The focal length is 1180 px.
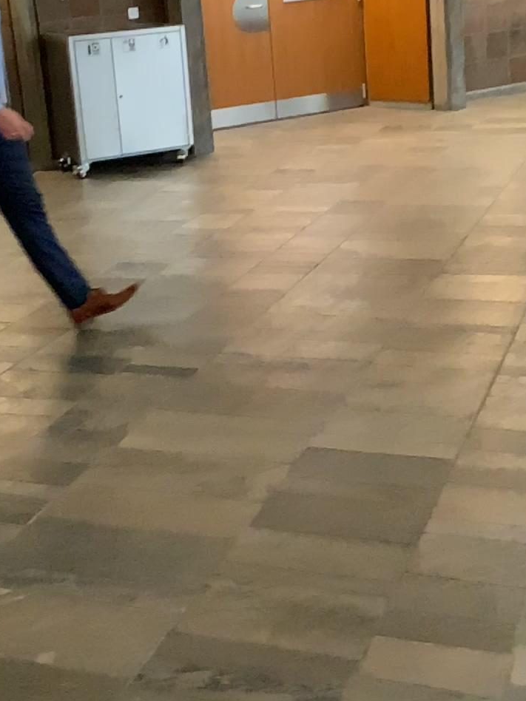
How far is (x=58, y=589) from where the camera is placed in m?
2.95

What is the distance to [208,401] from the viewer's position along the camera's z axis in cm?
403

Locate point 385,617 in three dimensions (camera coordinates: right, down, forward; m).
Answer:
(0.28, 0.60, 2.74)

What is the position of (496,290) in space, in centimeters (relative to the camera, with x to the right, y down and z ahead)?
(96, -25, 487)

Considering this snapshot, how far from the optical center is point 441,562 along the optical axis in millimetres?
2939

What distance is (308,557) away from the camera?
9.90ft

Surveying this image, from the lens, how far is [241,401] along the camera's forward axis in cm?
401

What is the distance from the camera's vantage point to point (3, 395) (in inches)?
167

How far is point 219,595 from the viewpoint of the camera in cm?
288

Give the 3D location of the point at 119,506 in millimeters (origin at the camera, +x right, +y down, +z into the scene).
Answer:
(-402, 434, 3350)

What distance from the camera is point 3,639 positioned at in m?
2.76

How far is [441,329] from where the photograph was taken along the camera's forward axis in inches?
177
